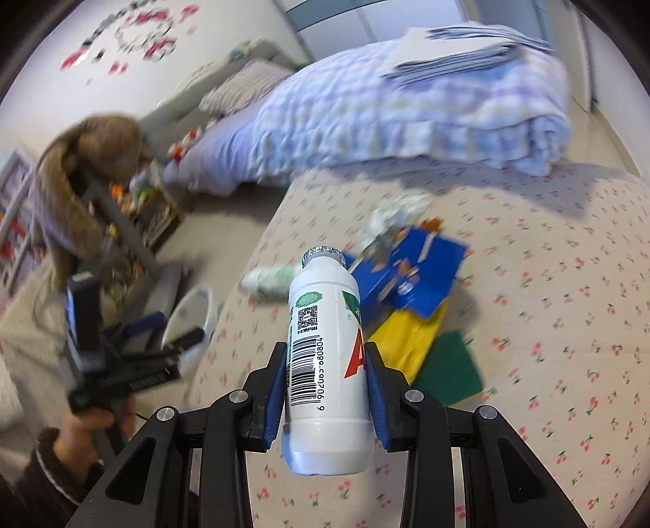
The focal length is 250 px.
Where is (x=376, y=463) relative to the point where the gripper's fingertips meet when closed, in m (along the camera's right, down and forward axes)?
(0.043, 0.121, 0.049)

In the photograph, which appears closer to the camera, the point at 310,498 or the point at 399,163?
the point at 310,498

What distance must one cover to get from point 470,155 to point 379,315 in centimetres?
25.6

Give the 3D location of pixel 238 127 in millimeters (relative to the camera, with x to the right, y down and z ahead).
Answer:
(-326, -581, 745)

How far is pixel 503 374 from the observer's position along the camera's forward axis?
0.568ft

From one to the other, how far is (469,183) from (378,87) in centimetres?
20.5

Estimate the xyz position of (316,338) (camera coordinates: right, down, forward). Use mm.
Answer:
(-4, 22, 102)

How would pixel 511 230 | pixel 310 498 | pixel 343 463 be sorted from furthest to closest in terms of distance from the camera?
pixel 511 230, pixel 310 498, pixel 343 463

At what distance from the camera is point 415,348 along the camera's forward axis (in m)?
0.19

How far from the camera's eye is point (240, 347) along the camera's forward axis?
1.020 feet

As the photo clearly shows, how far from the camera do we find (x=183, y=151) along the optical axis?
1105 mm

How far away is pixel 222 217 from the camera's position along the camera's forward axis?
1.28m

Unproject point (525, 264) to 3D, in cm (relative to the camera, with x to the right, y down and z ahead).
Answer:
(21.7, -2.4, 21.2)

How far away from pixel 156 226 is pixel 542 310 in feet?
6.36

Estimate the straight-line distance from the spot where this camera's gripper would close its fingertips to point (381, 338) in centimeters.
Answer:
9.3

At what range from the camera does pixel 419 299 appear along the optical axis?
204 millimetres

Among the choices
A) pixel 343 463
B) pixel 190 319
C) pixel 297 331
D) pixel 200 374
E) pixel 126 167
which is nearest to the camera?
pixel 343 463

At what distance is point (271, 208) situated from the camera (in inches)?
42.58

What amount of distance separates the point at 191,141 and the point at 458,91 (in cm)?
139.2

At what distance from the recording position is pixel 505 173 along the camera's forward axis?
11.01 inches

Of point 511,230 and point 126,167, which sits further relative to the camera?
point 126,167

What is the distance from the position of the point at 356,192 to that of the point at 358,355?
0.34m

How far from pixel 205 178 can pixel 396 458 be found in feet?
4.26

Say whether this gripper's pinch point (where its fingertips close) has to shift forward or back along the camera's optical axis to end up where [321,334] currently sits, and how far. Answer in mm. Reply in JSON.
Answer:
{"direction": "back", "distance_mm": 26}

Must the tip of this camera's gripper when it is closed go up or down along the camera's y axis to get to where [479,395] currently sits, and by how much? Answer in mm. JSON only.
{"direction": "down", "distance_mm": 59}

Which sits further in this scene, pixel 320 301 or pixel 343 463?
pixel 320 301

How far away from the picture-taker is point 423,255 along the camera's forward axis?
0.714 ft
